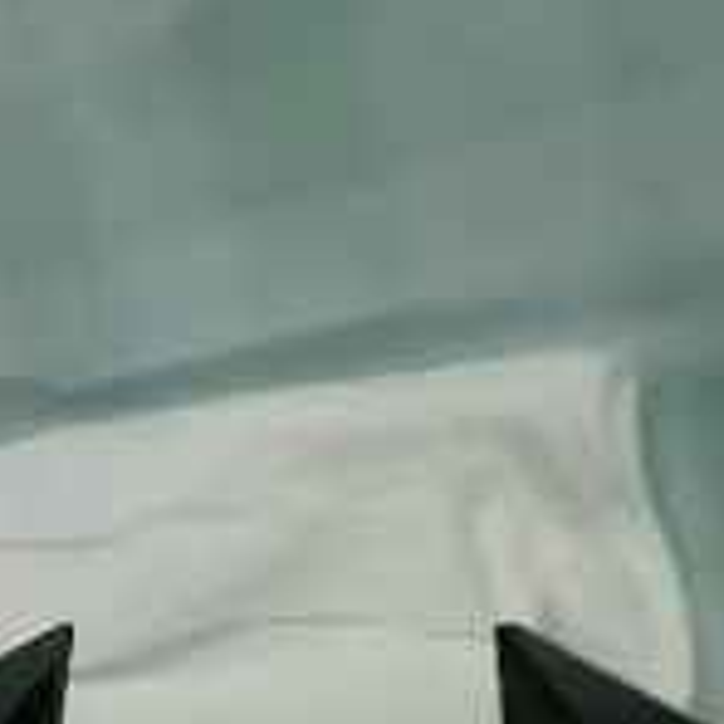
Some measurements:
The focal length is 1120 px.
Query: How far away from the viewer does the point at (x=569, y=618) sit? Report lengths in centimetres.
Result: about 22.2 centimetres
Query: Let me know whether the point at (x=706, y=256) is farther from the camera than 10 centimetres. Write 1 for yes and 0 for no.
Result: 1
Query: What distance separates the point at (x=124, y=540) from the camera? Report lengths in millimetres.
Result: about 298 millimetres
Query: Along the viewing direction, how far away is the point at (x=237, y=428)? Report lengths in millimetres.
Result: about 262 millimetres
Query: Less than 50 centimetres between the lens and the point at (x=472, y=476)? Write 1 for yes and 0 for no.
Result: 1
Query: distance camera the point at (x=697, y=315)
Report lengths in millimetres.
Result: about 191 millimetres
